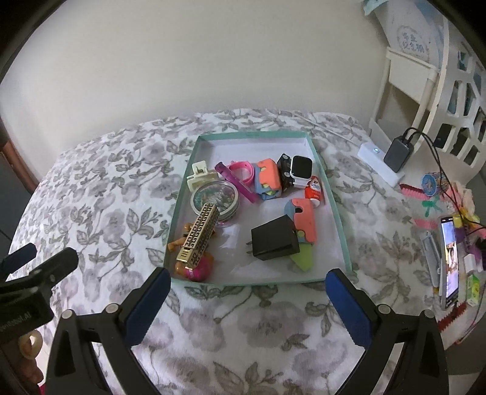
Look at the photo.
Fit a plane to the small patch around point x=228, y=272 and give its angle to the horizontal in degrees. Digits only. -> 1
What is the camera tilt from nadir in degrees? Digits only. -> 39
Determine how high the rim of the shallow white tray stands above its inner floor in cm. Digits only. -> 2.2
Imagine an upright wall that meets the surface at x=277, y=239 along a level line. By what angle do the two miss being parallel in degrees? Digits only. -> 57
